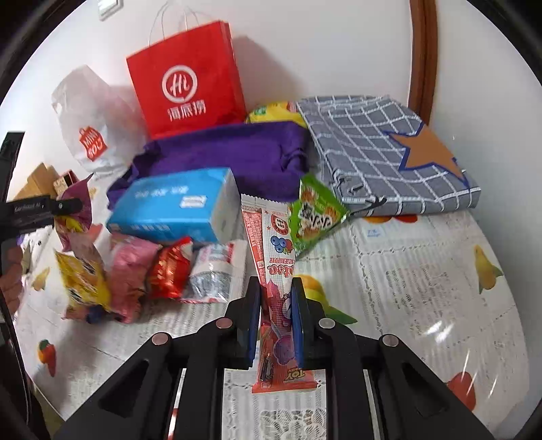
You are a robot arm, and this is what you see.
Question: please estimate depth for pixel [213, 197]
Report lengths in centimetres. Answer in JSON.
Answer: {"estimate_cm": 19.3}

Question: Would you say pixel [277, 265] is behind pixel [238, 90], depth-wise, from the camera's view? Answer in JSON.
Answer: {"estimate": false}

Question: Ranking pixel [398, 93] and pixel [424, 377] by distance from the camera, which comes out farther? Answer in JSON.
Answer: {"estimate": "pixel [398, 93]"}

Question: What's the camera's distance to pixel [316, 280] (centimetres)? Answer in JSON.
Answer: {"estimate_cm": 18.9}

Question: Depth estimate for pixel [332, 196], please. Report lengths in centimetres. Answer in JSON.
Answer: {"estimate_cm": 20.0}

Question: Q: distance between pixel [332, 196] and pixel [213, 197] (centimetres)? Answer in JSON.
Answer: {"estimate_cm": 11.6}

